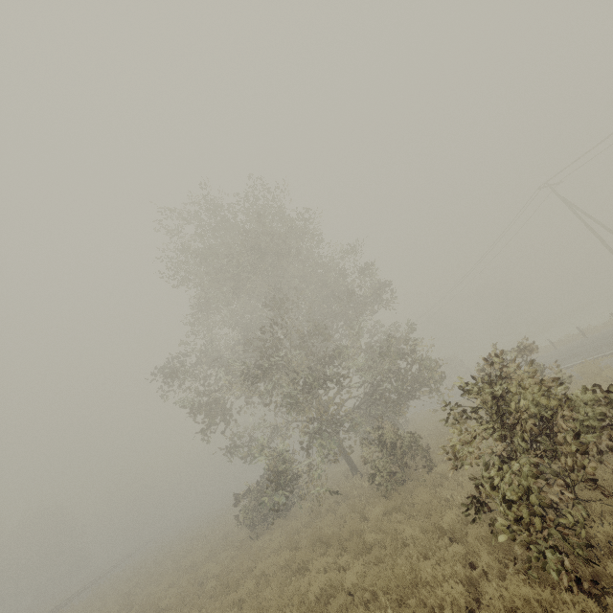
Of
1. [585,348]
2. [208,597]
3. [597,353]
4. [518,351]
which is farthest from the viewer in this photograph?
[585,348]

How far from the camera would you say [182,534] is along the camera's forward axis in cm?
3494

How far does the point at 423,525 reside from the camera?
7.89 m

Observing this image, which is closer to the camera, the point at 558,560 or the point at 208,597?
the point at 558,560

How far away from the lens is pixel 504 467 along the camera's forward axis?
482cm

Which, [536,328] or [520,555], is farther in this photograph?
[536,328]

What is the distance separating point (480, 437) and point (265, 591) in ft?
28.3

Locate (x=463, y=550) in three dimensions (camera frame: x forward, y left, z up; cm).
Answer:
(641, -328, -510)

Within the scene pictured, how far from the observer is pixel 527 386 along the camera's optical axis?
5102mm

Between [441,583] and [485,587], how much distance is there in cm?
78

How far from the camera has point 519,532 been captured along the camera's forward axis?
4461mm

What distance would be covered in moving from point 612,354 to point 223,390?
66.2ft

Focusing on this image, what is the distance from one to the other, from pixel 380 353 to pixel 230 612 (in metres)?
10.7

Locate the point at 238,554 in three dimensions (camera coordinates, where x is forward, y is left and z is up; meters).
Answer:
(14.51, 3.24, -11.72)

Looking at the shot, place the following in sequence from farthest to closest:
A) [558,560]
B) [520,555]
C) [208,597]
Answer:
1. [208,597]
2. [520,555]
3. [558,560]

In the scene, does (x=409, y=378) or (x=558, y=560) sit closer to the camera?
(x=558, y=560)

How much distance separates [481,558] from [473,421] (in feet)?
36.8

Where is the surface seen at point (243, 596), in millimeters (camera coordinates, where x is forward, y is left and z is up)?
(9641, 1973, -9113)
